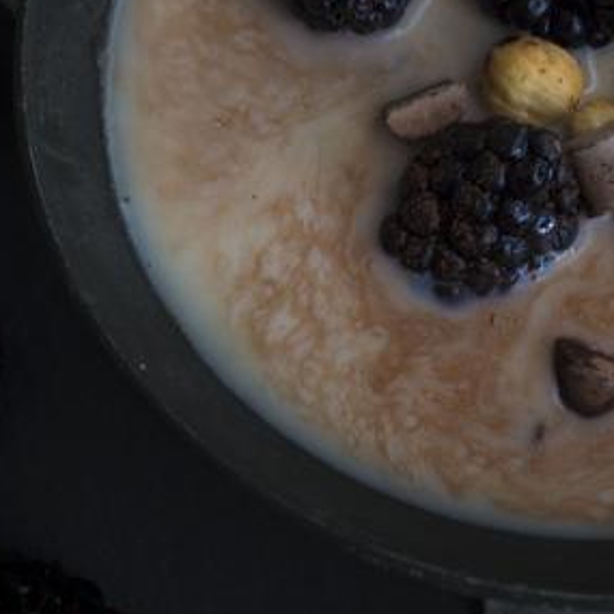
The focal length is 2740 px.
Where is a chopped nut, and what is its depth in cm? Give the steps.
Pixel: (533, 80)
Opposite edges: (485, 70), (580, 93)
Size in pixels = sqrt((580 - 485)**2 + (93 - 70)**2) = 98 px
Real size ~ 1.3 cm
Depth = focal length * real size / size in pixels = 2740 * 1.3 / 98 = 36.3 cm
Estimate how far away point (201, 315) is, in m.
0.362
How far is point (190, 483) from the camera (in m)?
0.395
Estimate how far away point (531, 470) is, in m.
0.352
